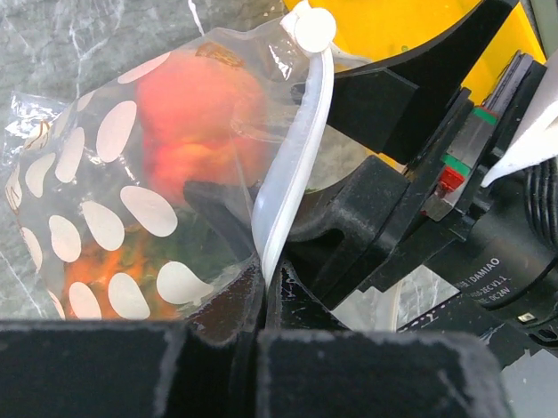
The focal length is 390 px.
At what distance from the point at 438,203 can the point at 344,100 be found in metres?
0.120

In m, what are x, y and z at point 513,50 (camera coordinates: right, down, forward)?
(0.275, -0.186, 0.438)

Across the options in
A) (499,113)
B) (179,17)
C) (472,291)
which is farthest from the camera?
(179,17)

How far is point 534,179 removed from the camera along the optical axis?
0.406 ft

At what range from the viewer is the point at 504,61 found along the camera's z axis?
0.453 metres

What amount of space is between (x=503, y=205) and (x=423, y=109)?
0.077 meters

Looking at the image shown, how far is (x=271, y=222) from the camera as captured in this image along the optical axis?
12.4cm

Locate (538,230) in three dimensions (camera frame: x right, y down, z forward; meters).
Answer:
(0.085, 0.007, 0.122)

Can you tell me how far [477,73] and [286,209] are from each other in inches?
17.94

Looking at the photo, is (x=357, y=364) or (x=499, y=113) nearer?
(x=357, y=364)

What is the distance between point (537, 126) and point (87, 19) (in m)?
0.360

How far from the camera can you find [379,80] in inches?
7.31

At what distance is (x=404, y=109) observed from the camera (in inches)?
7.47

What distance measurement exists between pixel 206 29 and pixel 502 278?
0.338m

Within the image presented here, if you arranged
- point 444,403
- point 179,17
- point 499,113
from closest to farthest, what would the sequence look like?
point 444,403 → point 499,113 → point 179,17

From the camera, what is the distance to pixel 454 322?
0.443 metres

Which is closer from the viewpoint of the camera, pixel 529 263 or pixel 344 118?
pixel 529 263

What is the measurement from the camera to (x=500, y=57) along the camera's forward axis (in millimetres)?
454

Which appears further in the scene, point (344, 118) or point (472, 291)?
point (344, 118)

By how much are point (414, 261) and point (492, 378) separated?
0.107 meters

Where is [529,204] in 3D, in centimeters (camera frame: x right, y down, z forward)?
(8.2, -0.2, 12.3)

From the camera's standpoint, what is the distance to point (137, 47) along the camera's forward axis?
34.4 cm

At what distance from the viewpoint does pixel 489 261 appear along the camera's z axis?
129 mm
